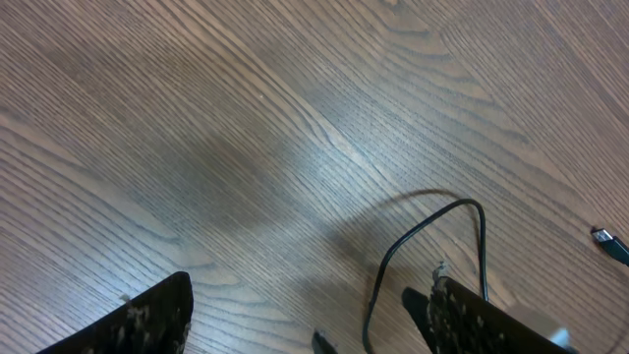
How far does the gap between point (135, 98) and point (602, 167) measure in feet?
1.491

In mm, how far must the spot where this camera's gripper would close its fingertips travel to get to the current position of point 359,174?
205

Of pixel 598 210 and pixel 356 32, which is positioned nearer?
pixel 356 32

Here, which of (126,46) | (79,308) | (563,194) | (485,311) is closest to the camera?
(485,311)

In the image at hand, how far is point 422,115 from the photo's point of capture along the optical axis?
294 millimetres

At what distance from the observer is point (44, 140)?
25.3 cm

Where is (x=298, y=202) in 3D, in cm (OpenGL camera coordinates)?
(-1.6, -2.2, -28.8)

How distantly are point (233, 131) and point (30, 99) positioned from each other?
0.157 metres

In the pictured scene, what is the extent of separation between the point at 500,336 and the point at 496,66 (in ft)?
0.999

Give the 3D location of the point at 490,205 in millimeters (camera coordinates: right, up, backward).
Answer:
(174, -27, -315)

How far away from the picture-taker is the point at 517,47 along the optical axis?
299 mm

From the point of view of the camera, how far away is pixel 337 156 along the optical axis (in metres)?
0.288

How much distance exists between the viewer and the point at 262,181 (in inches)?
11.07

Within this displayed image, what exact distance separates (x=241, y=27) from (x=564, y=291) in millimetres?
420

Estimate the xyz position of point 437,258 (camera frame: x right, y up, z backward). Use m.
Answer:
(0.121, -0.079, -0.314)

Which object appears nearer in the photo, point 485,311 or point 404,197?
point 485,311

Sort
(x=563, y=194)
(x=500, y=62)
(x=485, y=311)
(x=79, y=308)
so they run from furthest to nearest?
(x=563, y=194)
(x=500, y=62)
(x=79, y=308)
(x=485, y=311)

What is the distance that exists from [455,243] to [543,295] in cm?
12.4

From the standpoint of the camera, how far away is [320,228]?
11.57 inches

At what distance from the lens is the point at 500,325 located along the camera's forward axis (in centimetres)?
6.4

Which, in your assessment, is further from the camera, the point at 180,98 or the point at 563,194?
the point at 563,194

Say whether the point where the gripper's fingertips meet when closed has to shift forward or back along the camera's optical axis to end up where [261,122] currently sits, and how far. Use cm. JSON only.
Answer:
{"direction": "forward", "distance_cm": 17.9}

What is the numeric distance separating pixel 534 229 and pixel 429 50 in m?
0.211

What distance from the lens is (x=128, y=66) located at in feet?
0.836

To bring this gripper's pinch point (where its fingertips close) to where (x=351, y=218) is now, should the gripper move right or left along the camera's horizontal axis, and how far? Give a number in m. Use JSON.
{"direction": "right", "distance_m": 0.034}

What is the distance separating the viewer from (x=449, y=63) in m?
0.292

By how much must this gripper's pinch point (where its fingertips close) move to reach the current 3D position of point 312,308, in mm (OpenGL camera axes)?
(-2, -90, -208)
